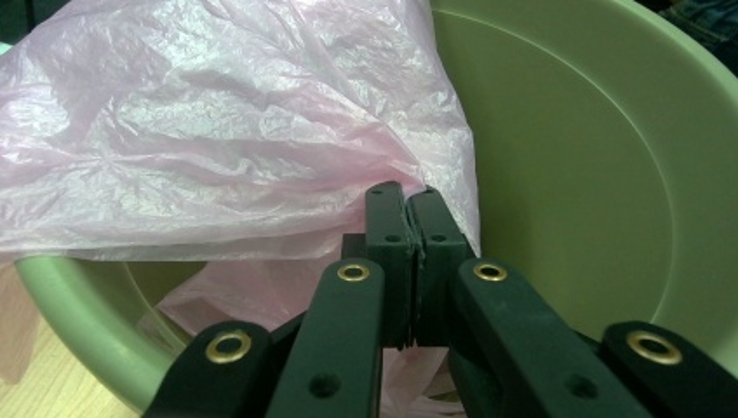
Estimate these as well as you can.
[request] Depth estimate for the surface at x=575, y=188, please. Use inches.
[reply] Approx. 7.6 inches.
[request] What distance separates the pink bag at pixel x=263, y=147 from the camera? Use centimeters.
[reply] Approx. 12.2 centimeters.
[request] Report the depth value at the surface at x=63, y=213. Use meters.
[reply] Approx. 0.103 meters.
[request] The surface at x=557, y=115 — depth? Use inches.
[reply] Approx. 7.7 inches.
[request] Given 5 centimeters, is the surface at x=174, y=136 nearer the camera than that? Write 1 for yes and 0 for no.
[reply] 0
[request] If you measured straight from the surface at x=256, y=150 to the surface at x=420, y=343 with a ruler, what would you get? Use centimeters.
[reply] Approx. 7.7 centimeters.
